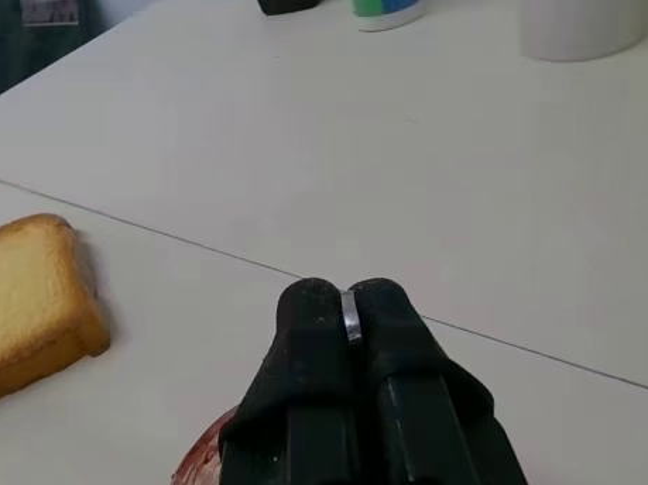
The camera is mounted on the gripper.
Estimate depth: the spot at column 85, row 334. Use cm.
25.0 centimetres
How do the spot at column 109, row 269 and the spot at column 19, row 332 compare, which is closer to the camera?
the spot at column 19, row 332
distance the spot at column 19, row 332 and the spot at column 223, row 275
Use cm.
10.0 centimetres
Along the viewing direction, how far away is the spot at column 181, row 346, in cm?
24.8 centimetres
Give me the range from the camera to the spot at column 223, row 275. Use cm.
28.0 centimetres
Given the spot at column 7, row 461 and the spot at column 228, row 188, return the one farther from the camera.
the spot at column 228, row 188
